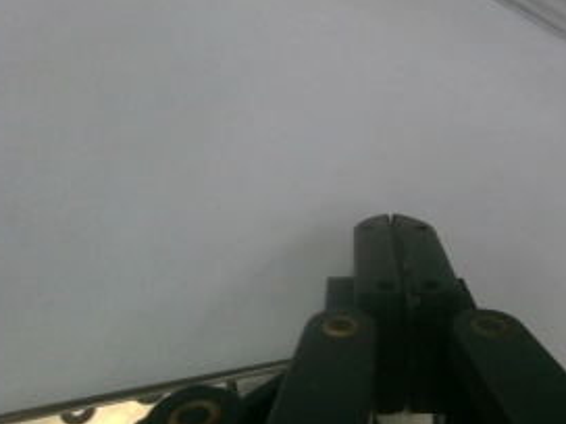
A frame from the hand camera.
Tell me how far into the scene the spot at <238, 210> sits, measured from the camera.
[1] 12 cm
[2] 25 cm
1
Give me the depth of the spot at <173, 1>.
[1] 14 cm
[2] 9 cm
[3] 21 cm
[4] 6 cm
1
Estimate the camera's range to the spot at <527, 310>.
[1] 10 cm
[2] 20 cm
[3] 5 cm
1
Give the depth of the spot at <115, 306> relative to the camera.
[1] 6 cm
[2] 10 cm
2
